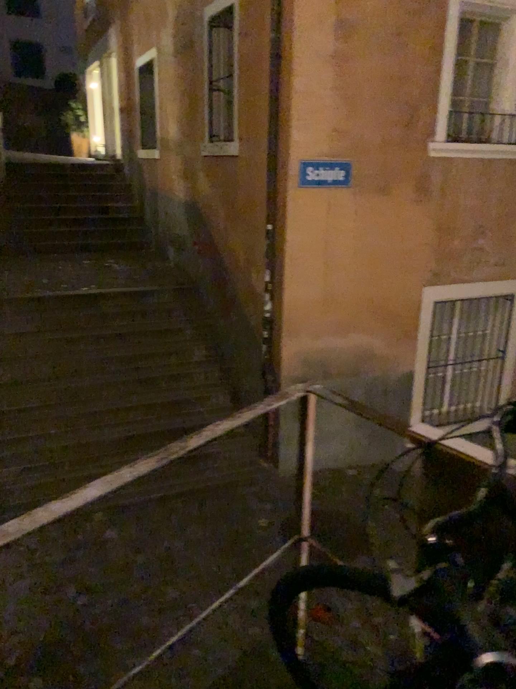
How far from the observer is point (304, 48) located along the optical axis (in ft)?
14.8

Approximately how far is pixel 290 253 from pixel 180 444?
3.99 metres

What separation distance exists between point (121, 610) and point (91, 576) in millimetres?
419

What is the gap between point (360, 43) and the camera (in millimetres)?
4590

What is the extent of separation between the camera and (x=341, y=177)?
4883 mm

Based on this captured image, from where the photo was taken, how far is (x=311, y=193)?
4859 mm

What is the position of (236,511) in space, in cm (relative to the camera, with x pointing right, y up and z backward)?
(-18, -152, -497)

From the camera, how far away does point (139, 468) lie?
105 cm

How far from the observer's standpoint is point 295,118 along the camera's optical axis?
15.2 feet

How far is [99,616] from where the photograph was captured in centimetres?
370

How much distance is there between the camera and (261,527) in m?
4.73

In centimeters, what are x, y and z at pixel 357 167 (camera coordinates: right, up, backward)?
(87, 147, -491)

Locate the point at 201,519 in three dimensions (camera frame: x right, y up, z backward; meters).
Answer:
(-0.47, -1.55, -4.82)

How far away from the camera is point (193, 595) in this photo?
13.0 ft

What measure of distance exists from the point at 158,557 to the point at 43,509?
371cm
